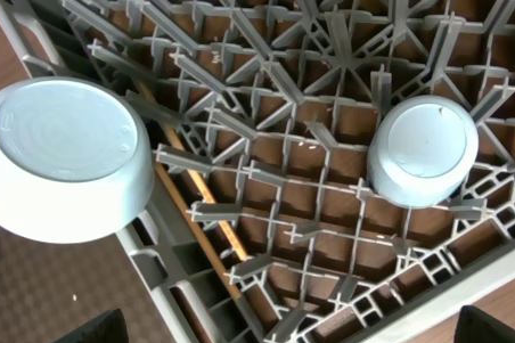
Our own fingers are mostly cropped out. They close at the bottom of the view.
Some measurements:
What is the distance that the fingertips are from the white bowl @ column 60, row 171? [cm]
19.9

